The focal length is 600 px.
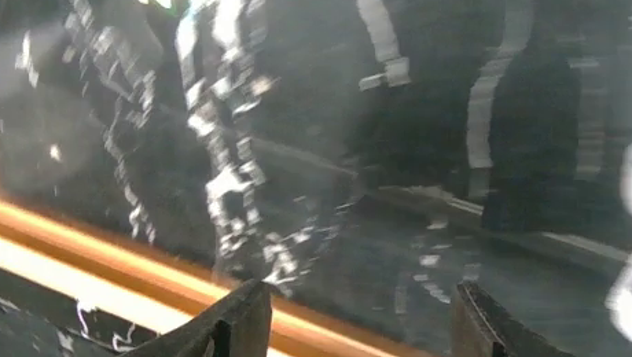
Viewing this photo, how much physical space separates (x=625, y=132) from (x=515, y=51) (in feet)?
0.11

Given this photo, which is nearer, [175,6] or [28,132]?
[175,6]

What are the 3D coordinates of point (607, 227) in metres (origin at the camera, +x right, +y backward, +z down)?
(0.079, -0.151, 0.013)

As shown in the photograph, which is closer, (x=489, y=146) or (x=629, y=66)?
(x=629, y=66)

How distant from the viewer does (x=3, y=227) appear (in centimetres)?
24.2

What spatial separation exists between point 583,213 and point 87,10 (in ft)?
0.53

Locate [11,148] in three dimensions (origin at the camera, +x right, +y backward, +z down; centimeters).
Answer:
(-11.6, -24.6, -1.1)

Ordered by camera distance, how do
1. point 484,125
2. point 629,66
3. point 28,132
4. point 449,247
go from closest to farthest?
point 629,66 → point 484,125 → point 449,247 → point 28,132

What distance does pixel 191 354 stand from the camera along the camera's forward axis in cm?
9.5

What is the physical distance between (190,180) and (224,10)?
0.205ft

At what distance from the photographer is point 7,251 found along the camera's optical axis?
9.31 inches

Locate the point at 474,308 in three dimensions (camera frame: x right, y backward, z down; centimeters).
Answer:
(3.2, -11.4, 2.6)

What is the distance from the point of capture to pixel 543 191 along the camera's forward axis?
0.16m

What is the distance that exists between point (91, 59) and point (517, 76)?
138 millimetres

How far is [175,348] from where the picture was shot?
0.10m

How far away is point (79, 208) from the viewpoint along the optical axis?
0.24 metres

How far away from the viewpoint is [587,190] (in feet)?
0.49

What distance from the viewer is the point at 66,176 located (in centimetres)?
24.0

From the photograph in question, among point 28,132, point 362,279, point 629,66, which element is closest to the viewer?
point 629,66

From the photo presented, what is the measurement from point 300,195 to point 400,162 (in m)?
0.04

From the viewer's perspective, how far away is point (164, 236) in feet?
0.76

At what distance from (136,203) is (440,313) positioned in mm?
119

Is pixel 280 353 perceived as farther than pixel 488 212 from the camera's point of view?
Yes
